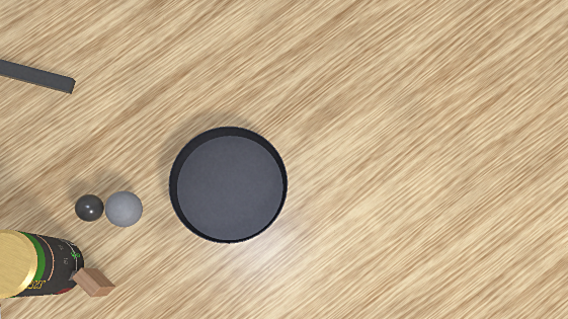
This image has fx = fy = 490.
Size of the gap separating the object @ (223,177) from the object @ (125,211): 4 centimetres
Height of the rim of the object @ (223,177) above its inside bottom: 2 centimetres
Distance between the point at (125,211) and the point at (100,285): 9 centimetres
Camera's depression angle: 76 deg
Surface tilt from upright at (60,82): 89 deg
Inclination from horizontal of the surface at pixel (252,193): 0 deg
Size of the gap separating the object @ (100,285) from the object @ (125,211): 6 centimetres
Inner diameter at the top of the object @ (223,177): 14 centimetres
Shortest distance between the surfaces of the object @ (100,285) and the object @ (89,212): 5 centimetres
